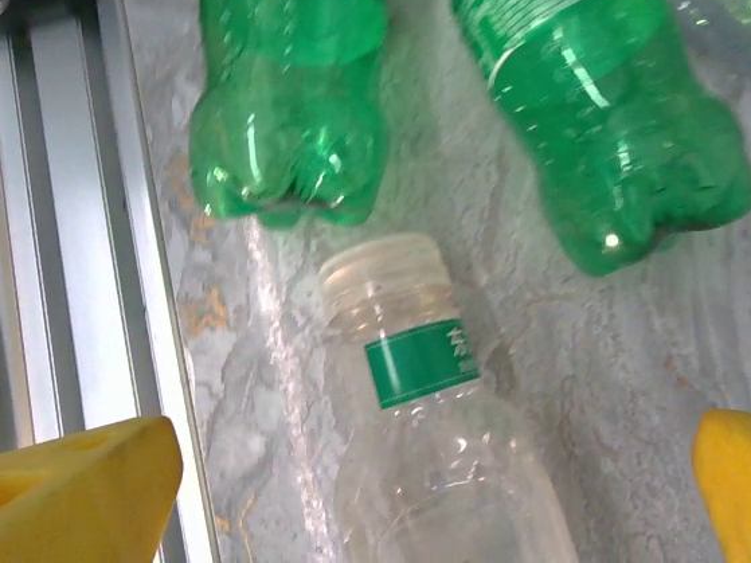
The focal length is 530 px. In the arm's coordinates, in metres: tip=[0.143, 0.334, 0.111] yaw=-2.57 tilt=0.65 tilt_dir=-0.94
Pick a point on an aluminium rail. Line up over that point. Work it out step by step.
Aluminium rail: pixel (53, 188)
Where the gripper would land: (445, 409)
Offset right in the image ~ -0.151 m
Offset up in the image ~ 0.079 m
Image right, in the arm's axes = (cos(yaw), sin(yaw)) = (cos(-2.57), sin(-2.57)) = (-0.841, -0.541)
Image up, in the arm's axes = (-sin(yaw), cos(yaw)) = (0.541, -0.841)
Move = offset right * image right + offset up * image up = -0.151 * (-0.841, -0.541) + 0.079 * (0.541, -0.841) = (0.170, 0.015) m
Target = tip + move = (0.143, 0.334) + (0.170, 0.015) = (0.313, 0.349) m
Length of the move = sqrt(0.170**2 + 0.015**2) = 0.171 m
Already lined up (within 0.02 m)? 0.171 >= 0.02, so no
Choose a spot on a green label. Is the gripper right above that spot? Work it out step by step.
Green label: pixel (422, 363)
Where the gripper would land: (445, 409)
Offset right in the image ~ -0.005 m
Offset up in the image ~ 0.012 m
Image right, in the arm's axes = (cos(yaw), sin(yaw)) = (cos(-2.57), sin(-2.57)) = (-0.841, -0.541)
Image up, in the arm's axes = (-sin(yaw), cos(yaw)) = (0.541, -0.841)
Move = offset right * image right + offset up * image up = -0.005 * (-0.841, -0.541) + 0.012 * (0.541, -0.841) = (0.011, -0.007) m
Target = tip + move = (0.143, 0.334) + (0.011, -0.007) = (0.154, 0.327) m
Length of the move = sqrt(0.011**2 + (-0.007)**2) = 0.013 m
Lined up (within 0.02 m)? 0.013 < 0.02, so yes
